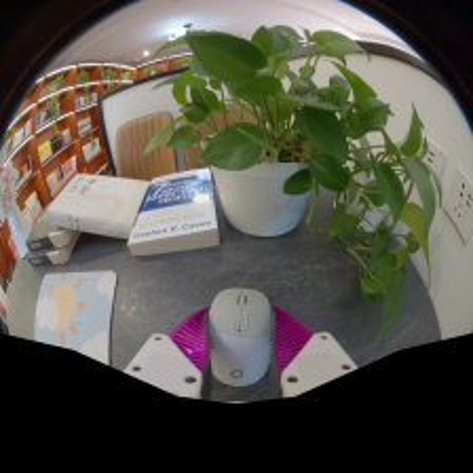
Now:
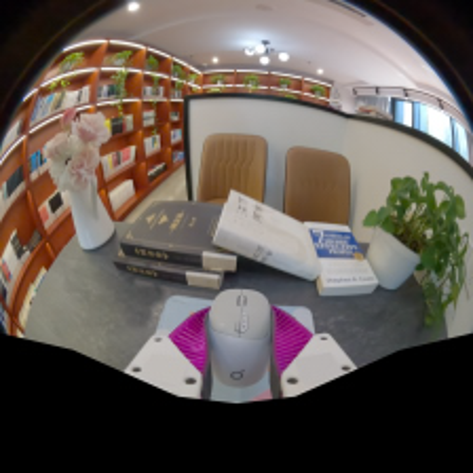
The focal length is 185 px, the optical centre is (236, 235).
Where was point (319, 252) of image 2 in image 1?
[147, 205]
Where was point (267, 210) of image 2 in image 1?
[101, 180]
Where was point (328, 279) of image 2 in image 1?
[135, 235]
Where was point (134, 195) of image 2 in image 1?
hidden
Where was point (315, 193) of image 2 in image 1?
hidden
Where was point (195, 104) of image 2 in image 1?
[107, 102]
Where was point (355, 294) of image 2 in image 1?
[187, 249]
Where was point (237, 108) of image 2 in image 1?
[143, 93]
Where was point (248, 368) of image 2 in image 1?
moved
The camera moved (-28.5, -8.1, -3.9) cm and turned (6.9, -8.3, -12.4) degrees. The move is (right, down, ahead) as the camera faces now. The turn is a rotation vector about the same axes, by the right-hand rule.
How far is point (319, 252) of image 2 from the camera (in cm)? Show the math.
In image 1: (147, 205)
Lens distortion: too large to triangulate
Estimated depth ≈ 36.8 cm
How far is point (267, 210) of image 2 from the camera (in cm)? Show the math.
In image 1: (101, 180)
Lens distortion: too large to triangulate
Estimated depth ≈ 39.9 cm
